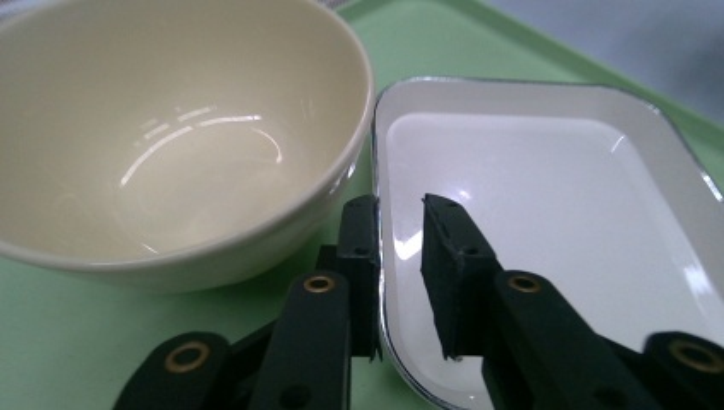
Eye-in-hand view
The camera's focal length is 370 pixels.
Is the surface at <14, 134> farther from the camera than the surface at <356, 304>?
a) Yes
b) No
a) Yes
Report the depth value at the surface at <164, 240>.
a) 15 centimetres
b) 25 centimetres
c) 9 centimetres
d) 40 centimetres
a) 15 centimetres
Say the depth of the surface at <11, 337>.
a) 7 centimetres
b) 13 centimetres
b) 13 centimetres
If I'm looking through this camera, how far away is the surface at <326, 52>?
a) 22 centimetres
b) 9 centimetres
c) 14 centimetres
c) 14 centimetres
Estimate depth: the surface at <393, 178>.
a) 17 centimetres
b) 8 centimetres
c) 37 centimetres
a) 17 centimetres
